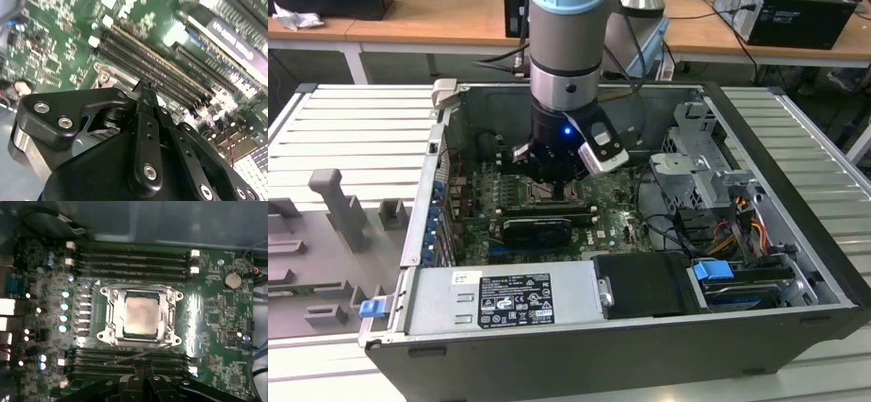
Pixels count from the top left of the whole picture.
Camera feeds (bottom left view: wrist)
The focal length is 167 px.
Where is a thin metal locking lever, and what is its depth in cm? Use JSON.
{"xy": [134, 356], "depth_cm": 20.0}
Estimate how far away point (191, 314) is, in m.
0.207
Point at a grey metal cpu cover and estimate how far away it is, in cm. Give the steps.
Position in the image: (113, 310)
Edges: (139, 344), (141, 286)
Size in pixels = √((141 − 139)² + (344 − 286)²) = 58 px
Real size ≈ 7.1 cm
Distance = focal length × real size ÷ size in pixels = 167 × 7.1 ÷ 58 = 20.4 cm
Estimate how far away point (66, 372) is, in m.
0.189
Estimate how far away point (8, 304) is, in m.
0.174
